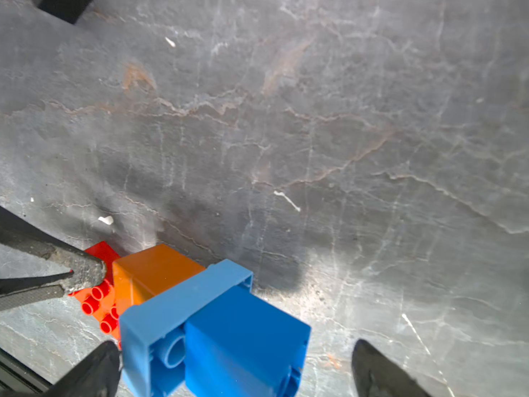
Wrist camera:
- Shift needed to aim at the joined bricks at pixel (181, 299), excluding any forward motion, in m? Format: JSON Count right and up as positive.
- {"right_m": -0.024, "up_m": 0.011}
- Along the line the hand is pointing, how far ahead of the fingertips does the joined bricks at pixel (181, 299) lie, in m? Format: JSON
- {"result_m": 0.015}
